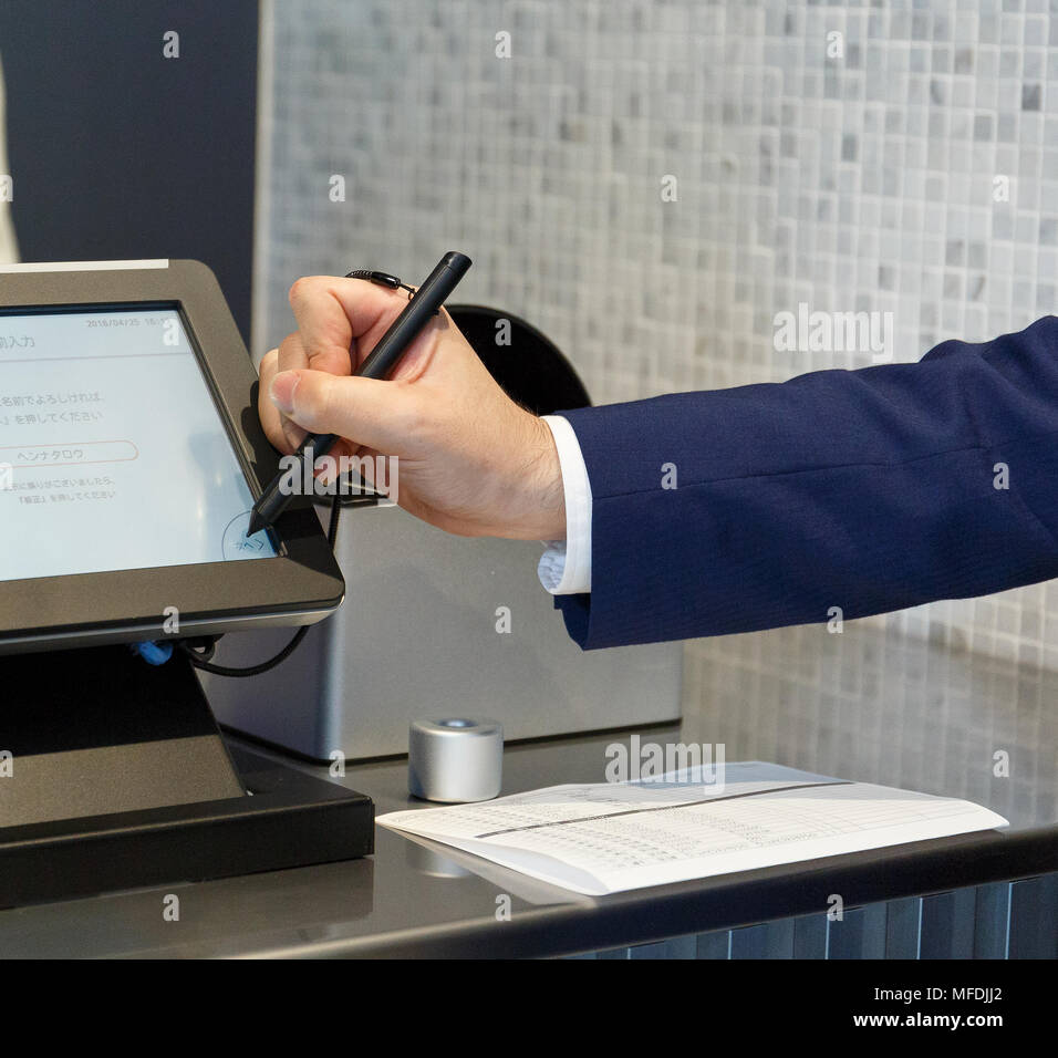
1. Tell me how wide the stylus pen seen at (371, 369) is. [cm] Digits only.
1.0
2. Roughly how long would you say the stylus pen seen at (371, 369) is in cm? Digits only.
14.5
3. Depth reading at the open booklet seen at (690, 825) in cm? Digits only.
105.0
